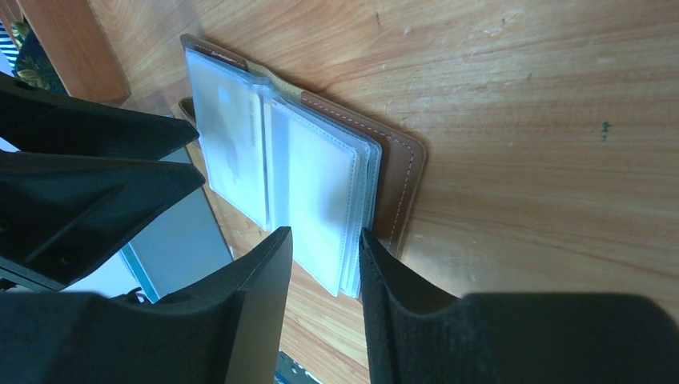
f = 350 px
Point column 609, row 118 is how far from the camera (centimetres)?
7.6 centimetres

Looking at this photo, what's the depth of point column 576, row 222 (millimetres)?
91 millimetres

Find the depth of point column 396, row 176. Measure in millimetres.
122 millimetres

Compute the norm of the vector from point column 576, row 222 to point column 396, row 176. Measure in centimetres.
5.5 centimetres

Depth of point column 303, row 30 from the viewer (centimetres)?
13.3 centimetres

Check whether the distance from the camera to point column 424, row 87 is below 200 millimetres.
yes

